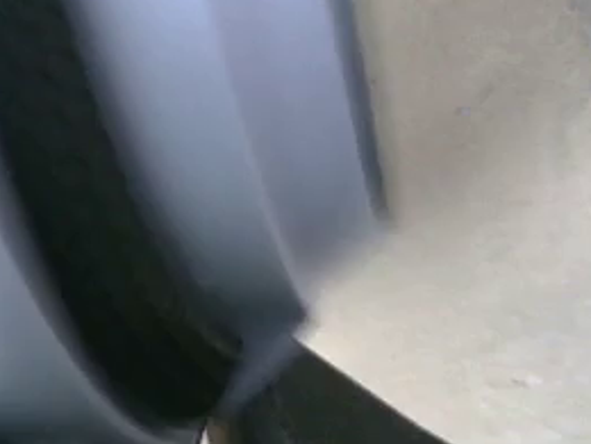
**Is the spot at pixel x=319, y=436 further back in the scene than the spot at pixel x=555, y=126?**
Nope

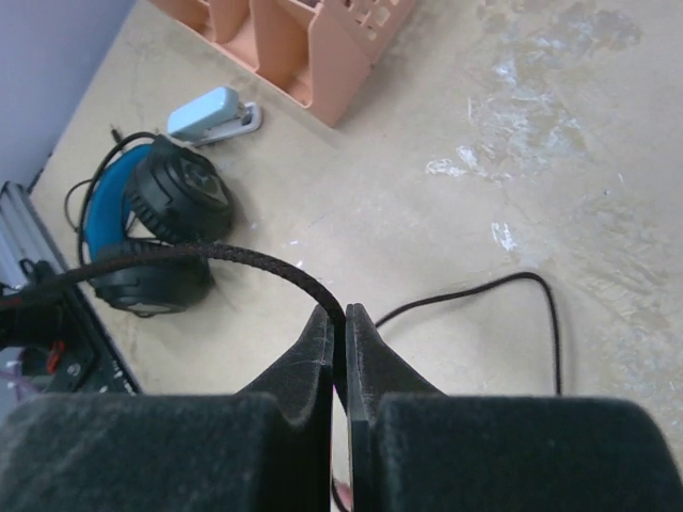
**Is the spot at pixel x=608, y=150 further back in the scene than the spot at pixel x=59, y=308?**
Nope

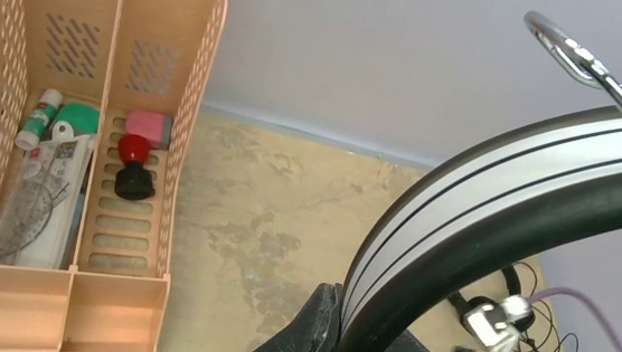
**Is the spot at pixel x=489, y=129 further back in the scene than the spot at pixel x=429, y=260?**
Yep

